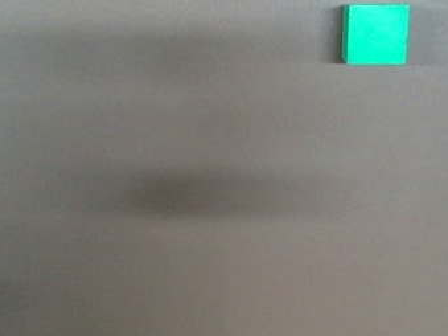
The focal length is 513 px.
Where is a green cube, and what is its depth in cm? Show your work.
Pixel: (377, 36)
Endpoints: (341, 34), (408, 34)
Span in the image = 408 - 341 = 67 px
Physical span ≈ 4.0 cm
Depth = focal length × physical span / span in the image = 513 × 4.0 / 67 = 30.6 cm
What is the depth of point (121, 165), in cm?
36.7
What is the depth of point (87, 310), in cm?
40.9
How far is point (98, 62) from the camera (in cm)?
34.4
